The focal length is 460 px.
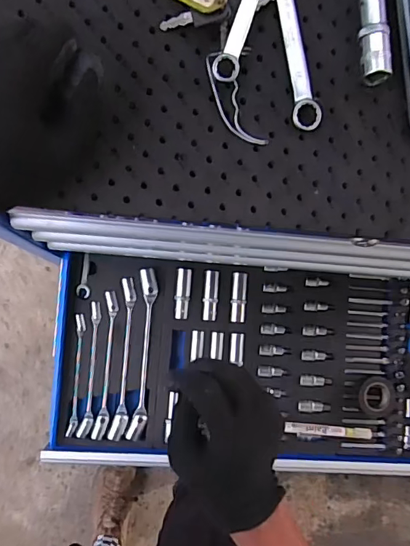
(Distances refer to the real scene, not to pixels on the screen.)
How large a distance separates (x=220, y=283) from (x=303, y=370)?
19.0 centimetres

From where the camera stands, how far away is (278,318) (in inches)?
28.97

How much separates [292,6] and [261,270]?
0.44 meters

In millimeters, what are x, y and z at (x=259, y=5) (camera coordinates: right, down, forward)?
(39, -194, 342)

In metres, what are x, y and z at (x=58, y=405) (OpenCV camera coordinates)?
(-0.219, 0.198, 0.684)

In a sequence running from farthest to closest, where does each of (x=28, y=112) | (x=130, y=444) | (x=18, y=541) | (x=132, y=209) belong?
(x=18, y=541), (x=130, y=444), (x=132, y=209), (x=28, y=112)

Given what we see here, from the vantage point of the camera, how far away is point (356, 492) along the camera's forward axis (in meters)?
1.31

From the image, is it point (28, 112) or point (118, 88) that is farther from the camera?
point (118, 88)

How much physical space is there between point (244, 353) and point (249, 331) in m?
0.04

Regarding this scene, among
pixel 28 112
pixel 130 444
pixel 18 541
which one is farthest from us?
pixel 18 541

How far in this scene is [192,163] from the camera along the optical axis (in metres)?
0.33

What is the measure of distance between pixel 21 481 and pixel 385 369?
976mm

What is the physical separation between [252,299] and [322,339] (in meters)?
0.13

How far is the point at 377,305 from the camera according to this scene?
0.76m

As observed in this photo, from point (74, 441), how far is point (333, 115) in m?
0.58

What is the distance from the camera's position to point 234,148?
1.109 feet

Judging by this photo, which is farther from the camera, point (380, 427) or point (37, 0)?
point (380, 427)

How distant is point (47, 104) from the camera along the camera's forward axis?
0.928 ft

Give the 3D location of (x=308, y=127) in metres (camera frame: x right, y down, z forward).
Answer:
(0.075, -0.105, 0.340)

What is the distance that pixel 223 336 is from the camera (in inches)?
28.53

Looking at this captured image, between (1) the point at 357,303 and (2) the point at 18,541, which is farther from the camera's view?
(2) the point at 18,541

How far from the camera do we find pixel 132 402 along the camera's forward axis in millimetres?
699

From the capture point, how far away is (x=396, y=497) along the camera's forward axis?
1322 millimetres
